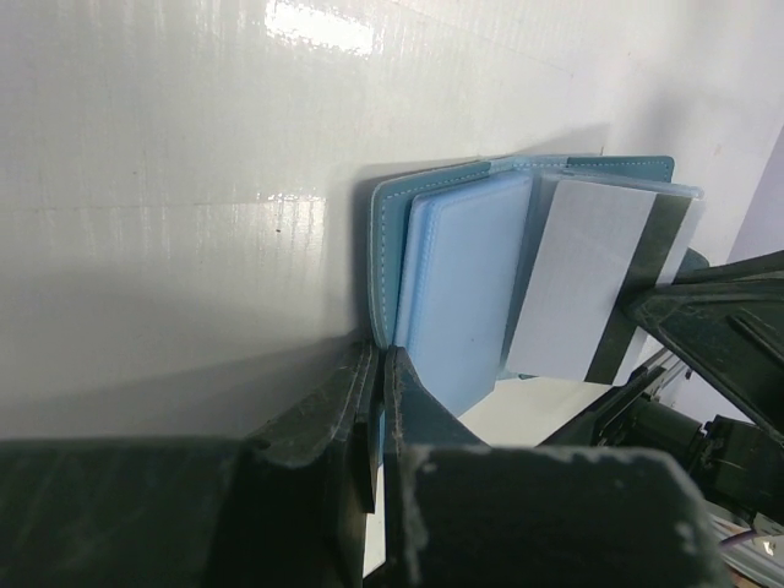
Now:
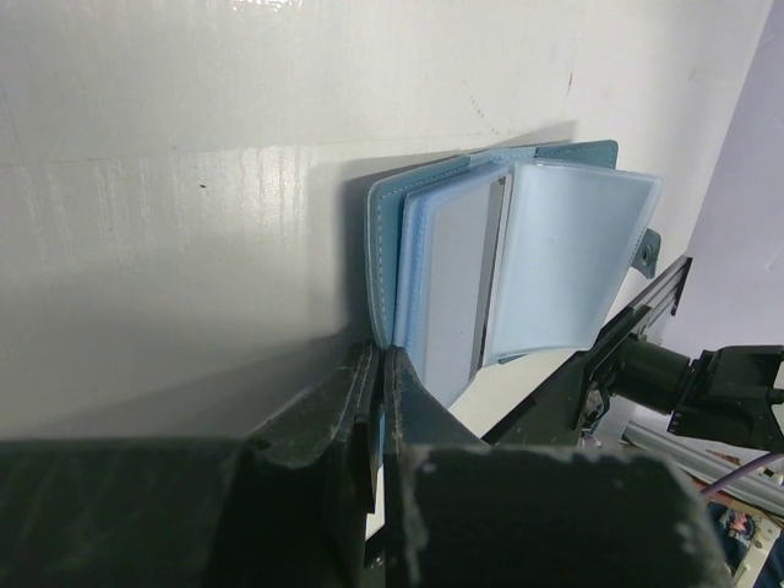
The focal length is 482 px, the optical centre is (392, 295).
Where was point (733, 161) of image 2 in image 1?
[755, 232]
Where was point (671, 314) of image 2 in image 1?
[686, 377]
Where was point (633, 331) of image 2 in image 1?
[646, 391]
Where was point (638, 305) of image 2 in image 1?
[653, 366]
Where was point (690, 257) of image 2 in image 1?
hidden
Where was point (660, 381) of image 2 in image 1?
[670, 444]
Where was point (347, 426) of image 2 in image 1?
on the gripper
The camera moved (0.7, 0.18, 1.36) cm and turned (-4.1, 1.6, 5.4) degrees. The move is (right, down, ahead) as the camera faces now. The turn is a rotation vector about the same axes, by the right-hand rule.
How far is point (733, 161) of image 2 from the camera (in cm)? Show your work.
Match in image 1: (755, 232)
Lens distortion: small
With the camera's turn undone = (755, 232) rotated by (4.1, -1.6, -5.4) degrees = (730, 165)
Parallax in y = 165 − 161 = 4 px, too small to triangulate
Depth ≈ 61.7 cm
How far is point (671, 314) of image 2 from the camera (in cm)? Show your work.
Match in image 1: (686, 377)
Lens distortion: small
With the camera's turn undone = (686, 377) rotated by (4.1, -1.6, -5.4) degrees = (670, 314)
Parallax in x = 670 − 671 = -1 px, too small to triangulate
Depth ≈ 72.5 cm
